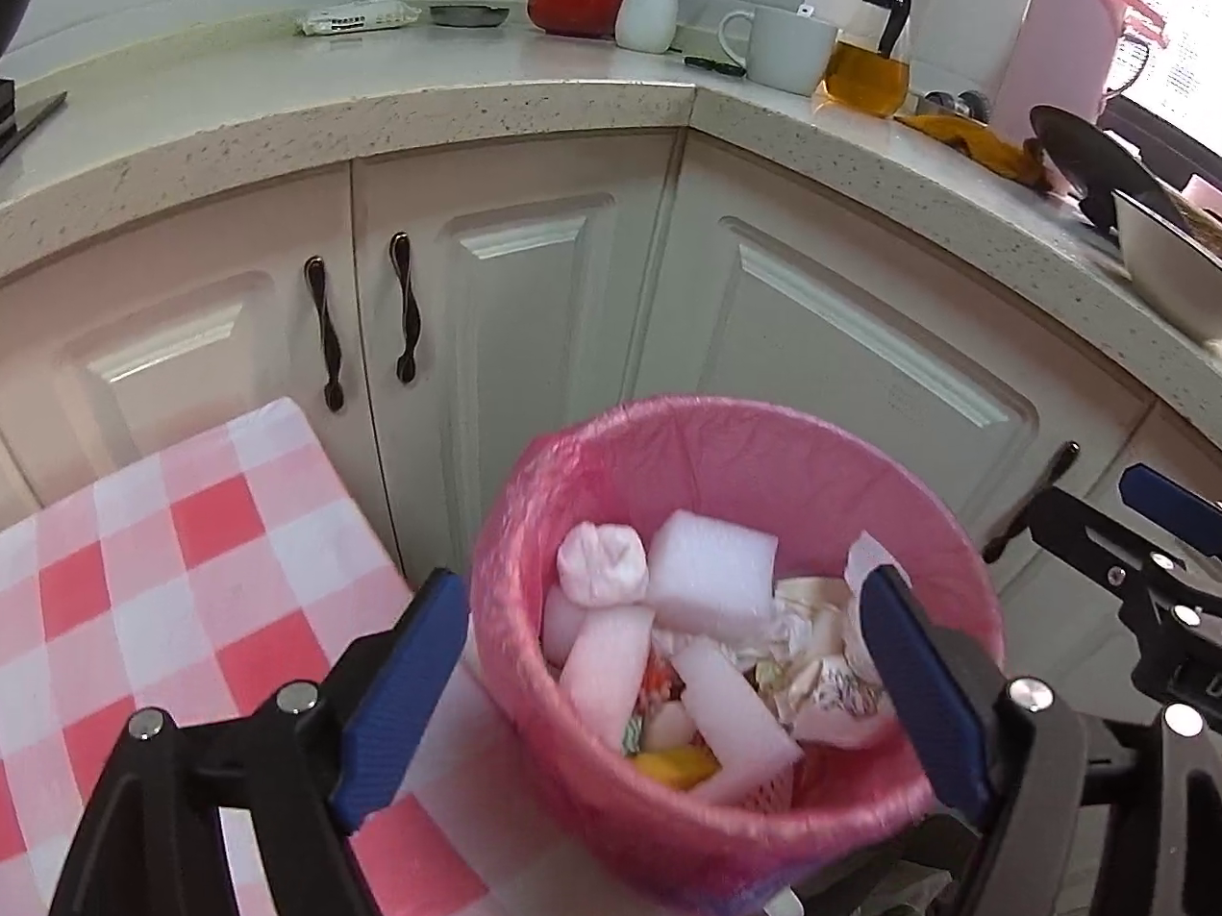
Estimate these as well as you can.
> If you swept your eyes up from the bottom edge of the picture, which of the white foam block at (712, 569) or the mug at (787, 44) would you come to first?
The white foam block
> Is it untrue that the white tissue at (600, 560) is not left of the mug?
Yes
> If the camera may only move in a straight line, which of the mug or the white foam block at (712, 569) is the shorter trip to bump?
The white foam block
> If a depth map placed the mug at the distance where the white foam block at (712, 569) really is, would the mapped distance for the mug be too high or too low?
Too low
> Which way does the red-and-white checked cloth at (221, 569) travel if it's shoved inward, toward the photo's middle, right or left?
Right
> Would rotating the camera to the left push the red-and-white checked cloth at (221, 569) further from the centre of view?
No
